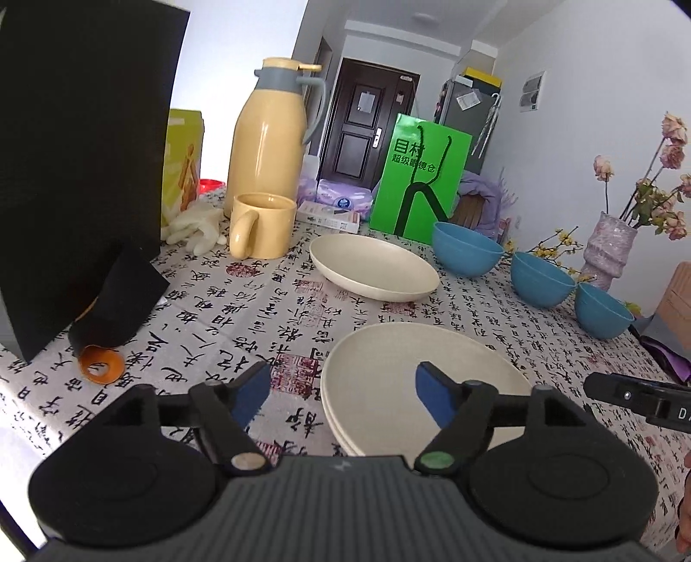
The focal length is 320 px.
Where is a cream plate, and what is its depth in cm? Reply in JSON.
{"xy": [372, 268], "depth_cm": 53.2}
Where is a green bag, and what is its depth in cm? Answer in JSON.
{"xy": [426, 158], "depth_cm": 66.6}
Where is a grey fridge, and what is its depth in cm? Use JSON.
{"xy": [471, 119], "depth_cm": 281.6}
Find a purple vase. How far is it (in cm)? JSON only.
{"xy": [610, 242], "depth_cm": 64.4}
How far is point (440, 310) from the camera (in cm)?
45.4
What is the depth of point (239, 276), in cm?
40.5
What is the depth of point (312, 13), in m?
2.303
